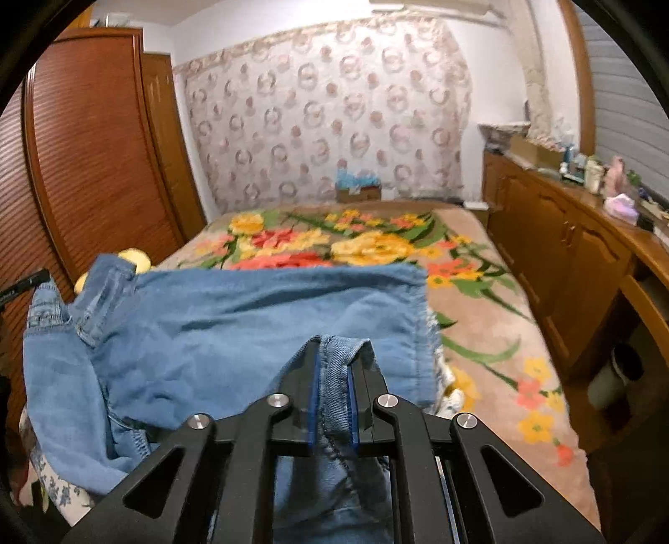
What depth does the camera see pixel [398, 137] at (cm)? roughly 167.2 cm
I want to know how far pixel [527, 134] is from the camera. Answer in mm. roughly 1094 mm
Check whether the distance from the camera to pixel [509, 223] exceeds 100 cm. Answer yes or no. yes
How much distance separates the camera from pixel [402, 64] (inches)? roughly 53.1 in
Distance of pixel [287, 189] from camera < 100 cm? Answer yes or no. no
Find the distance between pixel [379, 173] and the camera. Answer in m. roughly 1.848 m
